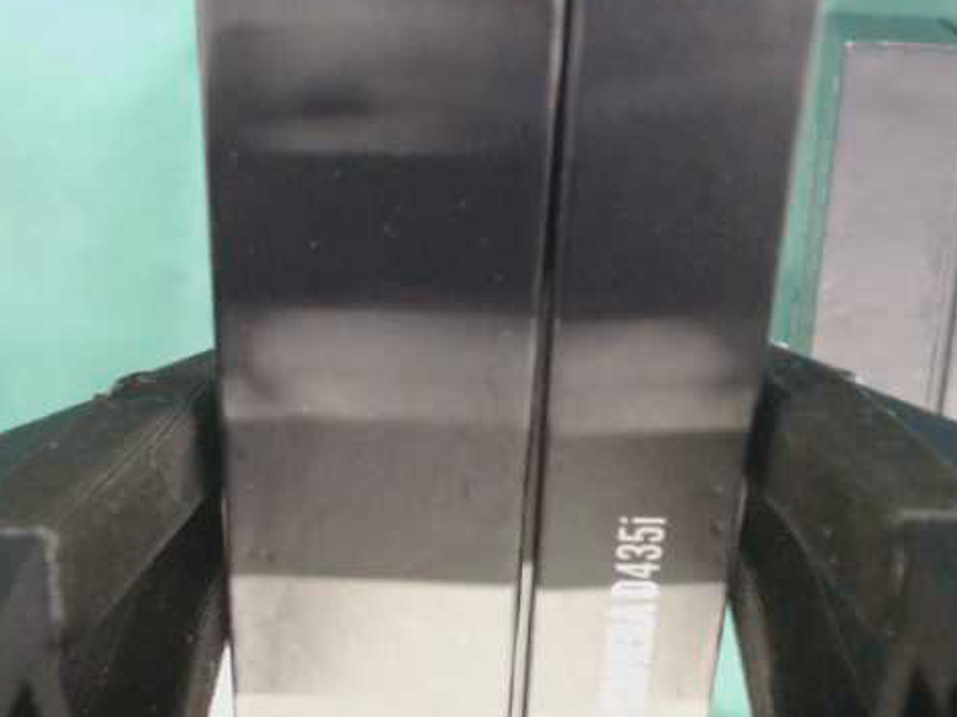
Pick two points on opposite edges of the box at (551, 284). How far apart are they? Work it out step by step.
True span ≈ 4.7 cm
Edges: (214, 284), (773, 284)
Apparent span = 773 - 214 = 559 px
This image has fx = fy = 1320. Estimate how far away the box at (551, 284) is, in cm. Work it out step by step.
Distance from the camera = focal length * true span / apparent span = 1320 * 4.7 / 559 = 11.1 cm
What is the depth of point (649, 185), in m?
0.11
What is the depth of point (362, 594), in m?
0.12
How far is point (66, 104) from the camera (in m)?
0.39
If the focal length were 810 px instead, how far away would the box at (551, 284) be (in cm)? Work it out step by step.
Distance from the camera = focal length * true span / apparent span = 810 * 4.7 / 559 = 6.8 cm
